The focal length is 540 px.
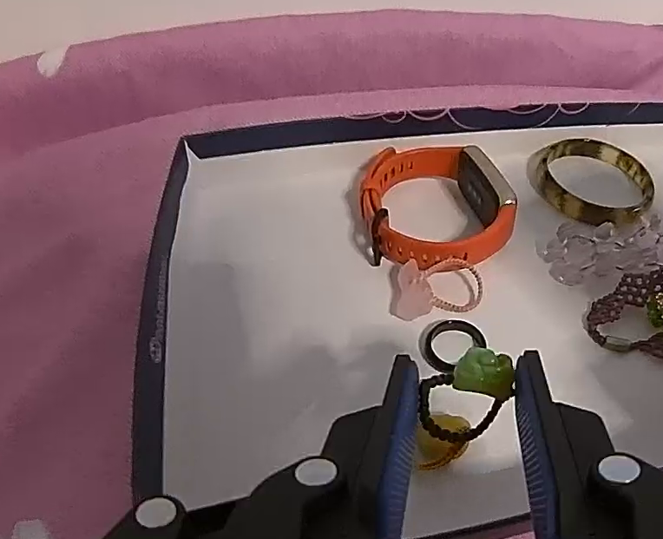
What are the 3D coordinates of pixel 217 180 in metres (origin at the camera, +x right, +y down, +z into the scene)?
(-0.056, -0.041, 0.250)

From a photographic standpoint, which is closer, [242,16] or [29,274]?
[29,274]

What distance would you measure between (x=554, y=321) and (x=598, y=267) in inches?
1.38

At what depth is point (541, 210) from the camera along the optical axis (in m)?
0.231

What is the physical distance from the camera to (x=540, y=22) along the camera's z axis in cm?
29.6

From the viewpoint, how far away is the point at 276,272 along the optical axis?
0.711 feet

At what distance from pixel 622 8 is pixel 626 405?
28.1 centimetres

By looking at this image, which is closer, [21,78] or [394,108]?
[394,108]

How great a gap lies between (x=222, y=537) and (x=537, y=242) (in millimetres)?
186

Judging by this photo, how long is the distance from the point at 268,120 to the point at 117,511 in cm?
19.1

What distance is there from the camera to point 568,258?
0.685 ft

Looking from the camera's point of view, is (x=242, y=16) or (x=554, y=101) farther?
(x=242, y=16)

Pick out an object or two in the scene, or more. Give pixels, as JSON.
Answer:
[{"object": "black ring", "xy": [453, 341]}, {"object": "green-charm bead ring", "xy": [479, 377]}, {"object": "orange watch band", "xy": [436, 215]}, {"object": "pink ring", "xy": [426, 285]}, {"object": "mottled bangle", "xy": [592, 193]}, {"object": "purple beaded bracelet", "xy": [641, 312]}]

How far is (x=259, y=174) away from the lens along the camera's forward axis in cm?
25.1

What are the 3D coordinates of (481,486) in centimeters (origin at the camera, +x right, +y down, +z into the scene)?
(4.4, 6.9, 15.3)

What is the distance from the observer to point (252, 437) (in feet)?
0.558

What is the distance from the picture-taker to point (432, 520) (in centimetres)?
14.7

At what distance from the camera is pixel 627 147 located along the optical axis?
0.258 metres
